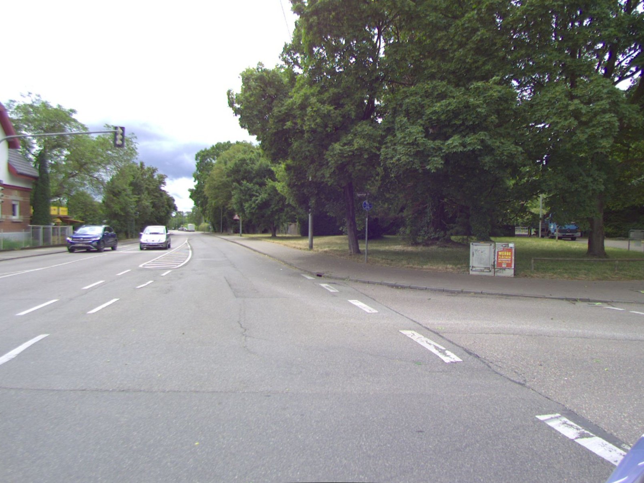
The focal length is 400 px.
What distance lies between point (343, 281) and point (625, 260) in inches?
465

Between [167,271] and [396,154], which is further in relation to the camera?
[167,271]

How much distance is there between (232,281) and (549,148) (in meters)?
11.7

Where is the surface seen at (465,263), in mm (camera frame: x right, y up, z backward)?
(5522, -835, -15245)

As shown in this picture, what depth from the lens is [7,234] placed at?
2618cm

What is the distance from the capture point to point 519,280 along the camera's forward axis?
471 inches

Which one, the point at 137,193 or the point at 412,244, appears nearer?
the point at 412,244

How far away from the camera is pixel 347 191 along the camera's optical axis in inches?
759

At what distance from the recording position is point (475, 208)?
14.8 metres

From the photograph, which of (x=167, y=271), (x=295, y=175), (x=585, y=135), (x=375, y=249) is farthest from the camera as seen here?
(x=375, y=249)

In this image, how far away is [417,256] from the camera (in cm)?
1831

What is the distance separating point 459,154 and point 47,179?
3406 cm

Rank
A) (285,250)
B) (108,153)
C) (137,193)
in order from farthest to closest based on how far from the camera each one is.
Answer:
1. (137,193)
2. (108,153)
3. (285,250)

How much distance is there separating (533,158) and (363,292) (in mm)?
7327

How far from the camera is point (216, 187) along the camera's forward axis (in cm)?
6780

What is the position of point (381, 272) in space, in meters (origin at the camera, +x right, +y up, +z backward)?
(2.13, -1.07, -14.24)

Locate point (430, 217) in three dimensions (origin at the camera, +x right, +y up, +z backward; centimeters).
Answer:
(730, 152, -2672)

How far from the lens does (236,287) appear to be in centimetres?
1070

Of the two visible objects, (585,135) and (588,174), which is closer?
(585,135)

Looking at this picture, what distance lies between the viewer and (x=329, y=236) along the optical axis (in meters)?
41.5

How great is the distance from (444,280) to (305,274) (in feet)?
16.5

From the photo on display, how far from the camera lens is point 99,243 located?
2352 cm

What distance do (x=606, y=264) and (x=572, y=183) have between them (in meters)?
4.88
